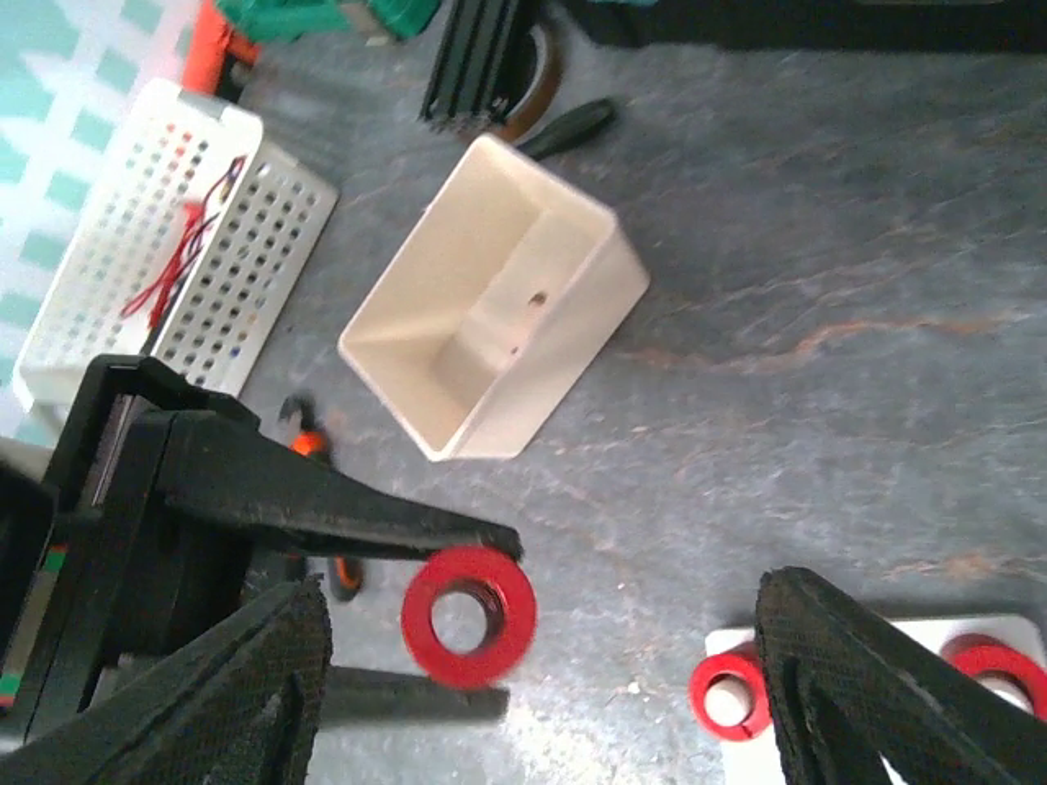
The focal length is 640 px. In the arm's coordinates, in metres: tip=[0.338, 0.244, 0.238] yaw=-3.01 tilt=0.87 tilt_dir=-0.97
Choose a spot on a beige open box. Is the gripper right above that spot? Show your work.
Beige open box: pixel (491, 319)
Going straight down, the gripper lands at: (769, 584)
Offset right in the image ≈ -0.144 m
Offset up in the image ≈ 0.155 m
Image right, in the arm's axes = (cos(yaw), sin(yaw)) = (cos(-3.01), sin(-3.01)) = (-0.991, -0.131)
Image up, in the arm's axes = (-sin(yaw), cos(yaw)) = (0.131, -0.991)
Move = offset right * image right + offset up * image up = -0.144 * (-0.991, -0.131) + 0.155 * (0.131, -0.991) = (0.163, -0.135) m
New position = tip + move = (0.338, 0.244) + (0.163, -0.135) = (0.501, 0.109) m
Distance to move = sqrt(0.163^2 + (-0.135)^2) = 0.212 m
Lined up (within 0.02 m)? 0.212 >= 0.02, so no
